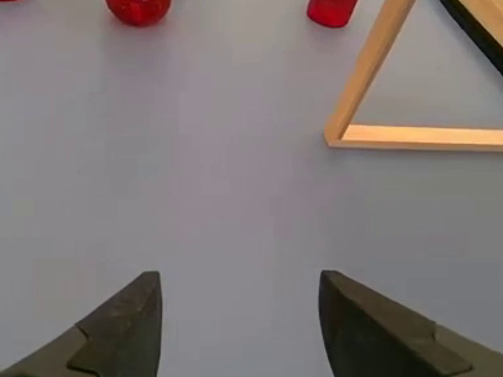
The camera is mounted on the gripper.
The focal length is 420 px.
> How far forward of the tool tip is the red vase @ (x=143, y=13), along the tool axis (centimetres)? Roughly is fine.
I'd say 37 centimetres.
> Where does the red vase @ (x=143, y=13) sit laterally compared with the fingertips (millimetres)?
It comes to 67 millimetres left.
